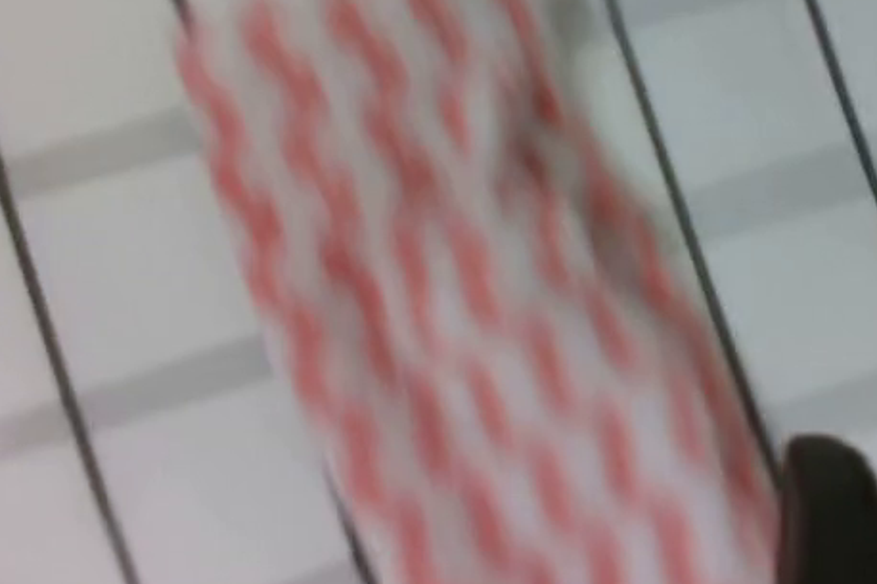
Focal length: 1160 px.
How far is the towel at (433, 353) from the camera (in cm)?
22.0
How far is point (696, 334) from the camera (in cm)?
22.8
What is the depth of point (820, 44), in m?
0.23
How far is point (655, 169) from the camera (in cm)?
22.7
